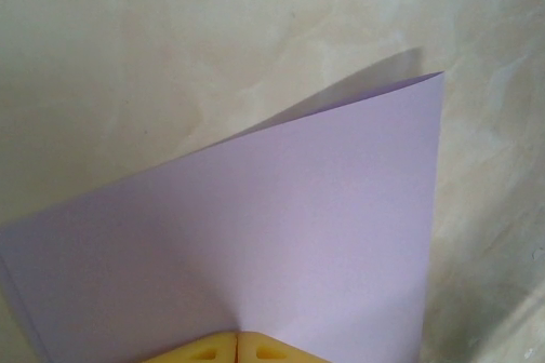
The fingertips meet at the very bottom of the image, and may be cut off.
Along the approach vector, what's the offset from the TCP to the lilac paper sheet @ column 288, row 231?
around 1.1 cm
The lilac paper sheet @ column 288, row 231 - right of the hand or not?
yep
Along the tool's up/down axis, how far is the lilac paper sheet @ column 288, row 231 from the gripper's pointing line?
up 2.5 cm
